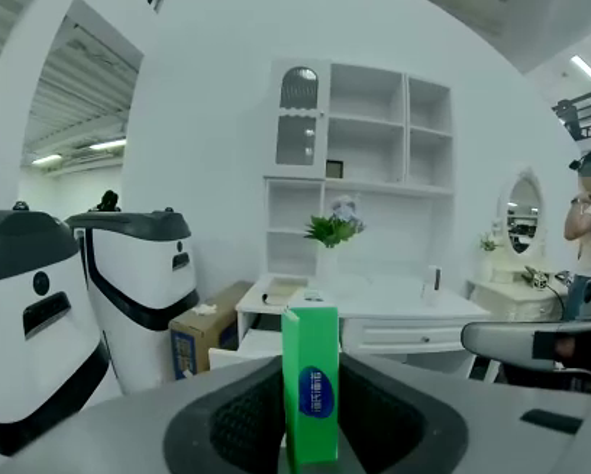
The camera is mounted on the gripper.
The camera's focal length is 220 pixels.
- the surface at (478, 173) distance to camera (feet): 4
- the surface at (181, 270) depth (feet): 3
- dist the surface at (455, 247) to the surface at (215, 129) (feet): 5
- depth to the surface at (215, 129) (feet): 4
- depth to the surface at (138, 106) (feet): 4
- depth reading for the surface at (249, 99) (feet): 4
